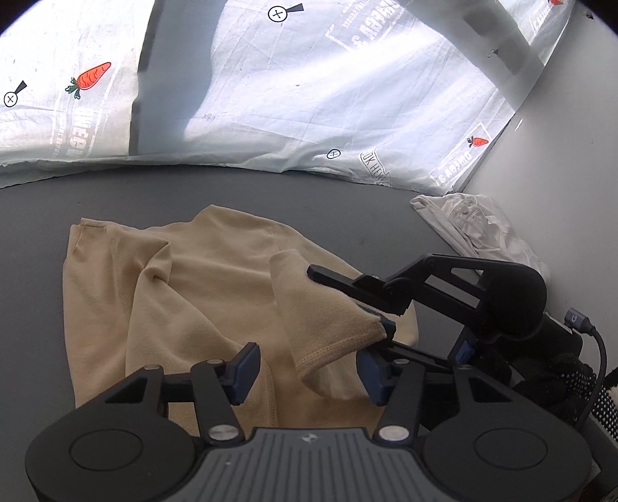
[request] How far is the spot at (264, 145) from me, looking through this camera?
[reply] Approx. 44.8 centimeters.
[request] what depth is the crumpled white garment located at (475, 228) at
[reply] Approx. 50.9 centimeters.
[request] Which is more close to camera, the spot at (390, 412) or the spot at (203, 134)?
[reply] The spot at (390, 412).
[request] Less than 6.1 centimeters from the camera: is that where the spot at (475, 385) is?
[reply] Nope.
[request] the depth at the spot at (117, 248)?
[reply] Approx. 22.0 centimeters.
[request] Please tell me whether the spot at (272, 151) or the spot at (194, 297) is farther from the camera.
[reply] The spot at (272, 151).
